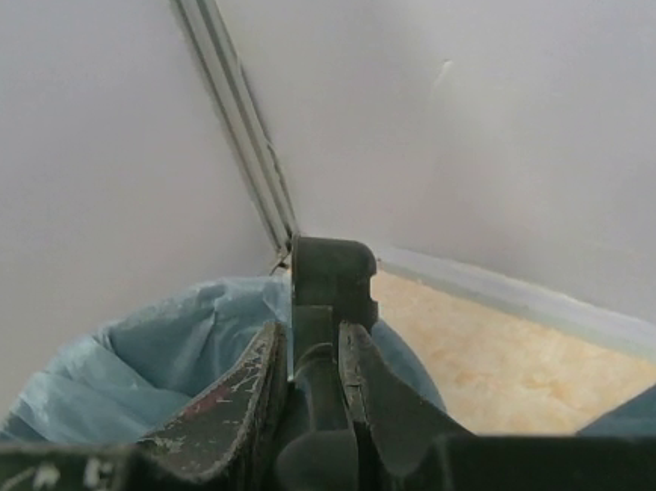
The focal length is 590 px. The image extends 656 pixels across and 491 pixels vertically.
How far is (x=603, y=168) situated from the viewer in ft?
1.564

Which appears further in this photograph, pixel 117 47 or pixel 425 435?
pixel 117 47

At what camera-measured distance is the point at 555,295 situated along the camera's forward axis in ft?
1.988

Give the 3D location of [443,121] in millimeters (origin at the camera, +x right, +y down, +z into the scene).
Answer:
(106, -113, 543)

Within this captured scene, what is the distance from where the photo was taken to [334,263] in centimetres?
18.5

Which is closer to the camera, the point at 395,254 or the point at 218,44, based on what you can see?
the point at 218,44

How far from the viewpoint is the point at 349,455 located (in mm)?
79

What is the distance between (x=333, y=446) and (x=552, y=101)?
0.445 metres

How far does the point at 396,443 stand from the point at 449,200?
55.0 cm

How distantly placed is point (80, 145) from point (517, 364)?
46.0cm

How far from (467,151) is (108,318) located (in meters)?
0.403

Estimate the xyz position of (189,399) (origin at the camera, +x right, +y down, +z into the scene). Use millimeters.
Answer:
(-84, 94, 361)

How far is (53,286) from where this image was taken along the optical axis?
0.564 metres

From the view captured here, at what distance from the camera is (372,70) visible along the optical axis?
0.548m

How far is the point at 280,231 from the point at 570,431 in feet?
1.432

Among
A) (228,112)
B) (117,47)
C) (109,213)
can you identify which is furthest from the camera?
(228,112)

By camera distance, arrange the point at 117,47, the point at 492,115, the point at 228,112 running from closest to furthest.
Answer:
1. the point at 492,115
2. the point at 117,47
3. the point at 228,112

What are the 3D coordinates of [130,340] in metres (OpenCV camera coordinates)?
(-0.111, 0.054, 0.334)

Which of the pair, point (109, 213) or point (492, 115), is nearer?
point (492, 115)

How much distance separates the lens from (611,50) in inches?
16.09

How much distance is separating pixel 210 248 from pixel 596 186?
433 millimetres

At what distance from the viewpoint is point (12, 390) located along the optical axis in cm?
55.7

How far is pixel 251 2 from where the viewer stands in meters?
0.576
